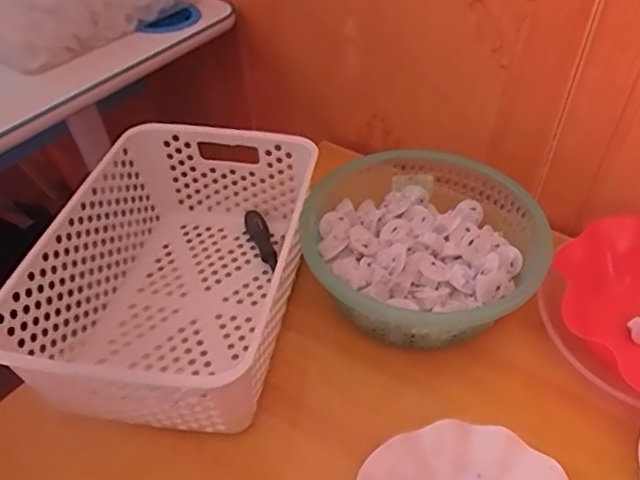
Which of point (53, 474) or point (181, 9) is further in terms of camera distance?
point (181, 9)

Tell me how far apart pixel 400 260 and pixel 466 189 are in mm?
152

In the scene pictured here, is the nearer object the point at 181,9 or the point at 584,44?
the point at 584,44

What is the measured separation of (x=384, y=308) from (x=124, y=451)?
27.8 cm

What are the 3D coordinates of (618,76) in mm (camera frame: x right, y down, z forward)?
(290, -158, 514)

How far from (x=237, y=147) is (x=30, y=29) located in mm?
250

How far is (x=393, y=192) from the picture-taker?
61.6 centimetres

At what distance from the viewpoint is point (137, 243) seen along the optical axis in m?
0.630

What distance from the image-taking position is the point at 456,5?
0.582 m

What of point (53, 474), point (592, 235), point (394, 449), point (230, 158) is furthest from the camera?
point (230, 158)

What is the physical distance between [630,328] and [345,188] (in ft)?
1.083

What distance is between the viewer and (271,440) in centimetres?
53.6

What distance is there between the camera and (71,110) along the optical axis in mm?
611

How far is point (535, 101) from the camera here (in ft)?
1.933

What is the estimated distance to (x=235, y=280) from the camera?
1.972 ft

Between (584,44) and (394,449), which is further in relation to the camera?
(584,44)

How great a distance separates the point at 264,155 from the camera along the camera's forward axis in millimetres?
618

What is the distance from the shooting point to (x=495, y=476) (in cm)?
42.3

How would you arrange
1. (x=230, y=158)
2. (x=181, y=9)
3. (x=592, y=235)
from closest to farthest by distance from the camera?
(x=592, y=235) < (x=230, y=158) < (x=181, y=9)

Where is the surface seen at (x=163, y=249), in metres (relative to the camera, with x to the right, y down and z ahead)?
(-0.173, 0.013, 0.641)

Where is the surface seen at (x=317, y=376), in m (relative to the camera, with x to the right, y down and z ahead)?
(-0.002, 0.140, 0.552)

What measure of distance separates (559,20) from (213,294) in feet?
1.445

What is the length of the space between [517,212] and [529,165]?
0.093 meters
